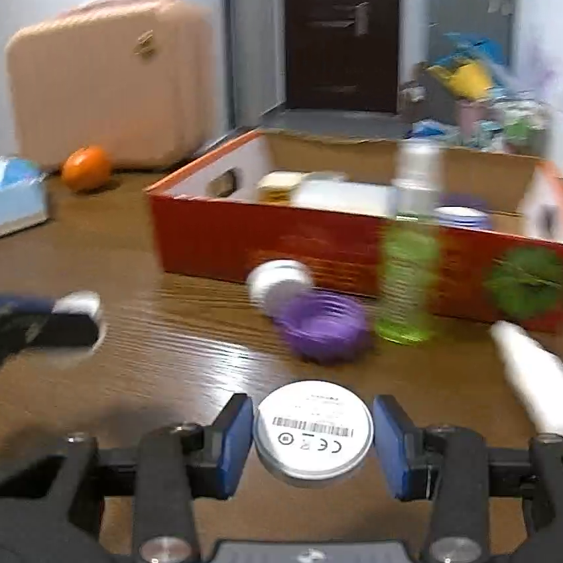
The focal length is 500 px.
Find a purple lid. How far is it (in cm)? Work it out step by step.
Location: (324, 327)
Edge pixels: (277, 317), (368, 336)
Span in the image = √((368 − 277)² + (336 − 317)²) = 93 px
Physical span ≈ 5.8 cm
Distance = focal length × physical span / span in the image = 500 × 5.8 / 93 = 31.2 cm
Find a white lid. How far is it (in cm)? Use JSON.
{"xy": [320, 414], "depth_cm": 14.6}
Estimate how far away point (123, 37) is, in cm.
55.3
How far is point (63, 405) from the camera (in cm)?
26.6
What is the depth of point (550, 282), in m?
0.307
